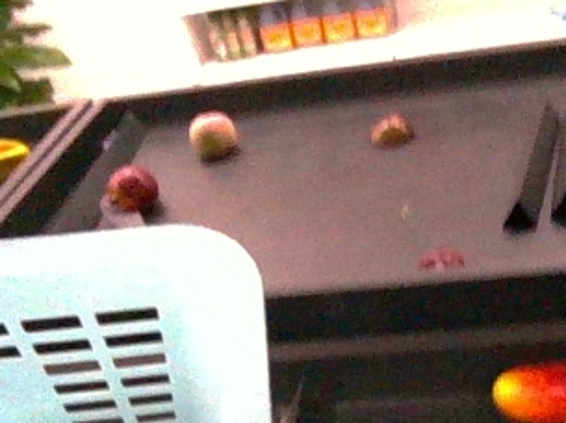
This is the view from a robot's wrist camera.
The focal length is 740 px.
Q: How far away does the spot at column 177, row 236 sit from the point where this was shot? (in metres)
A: 0.300 metres
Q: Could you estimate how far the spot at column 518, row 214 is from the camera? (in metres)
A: 1.033 metres
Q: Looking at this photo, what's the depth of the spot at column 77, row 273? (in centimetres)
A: 30.2 centimetres
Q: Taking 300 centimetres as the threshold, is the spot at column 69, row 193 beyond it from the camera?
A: no
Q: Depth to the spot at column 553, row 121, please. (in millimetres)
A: 1273 millimetres
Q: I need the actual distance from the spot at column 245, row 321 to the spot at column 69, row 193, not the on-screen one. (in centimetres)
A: 115.0 centimetres
